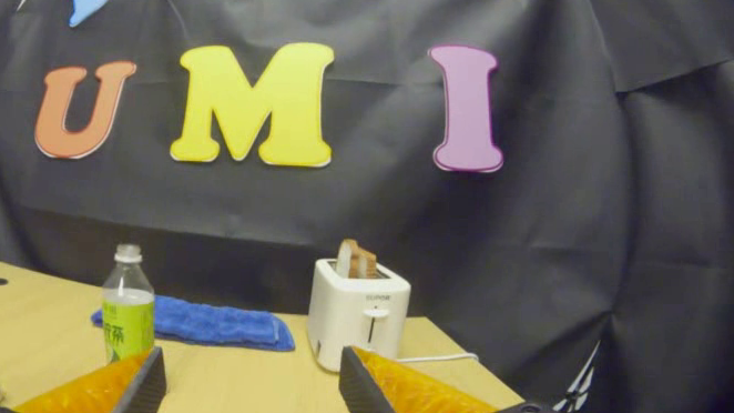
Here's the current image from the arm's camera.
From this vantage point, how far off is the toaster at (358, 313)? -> It's roughly 47.7 centimetres from the lens.
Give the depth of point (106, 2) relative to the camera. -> I'd say 70.8 centimetres.
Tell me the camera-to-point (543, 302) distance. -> 70.6 centimetres, roughly.
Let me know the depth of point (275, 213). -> The camera is 70.0 centimetres from point (275, 213).
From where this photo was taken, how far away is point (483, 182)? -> 70.2 centimetres or so.
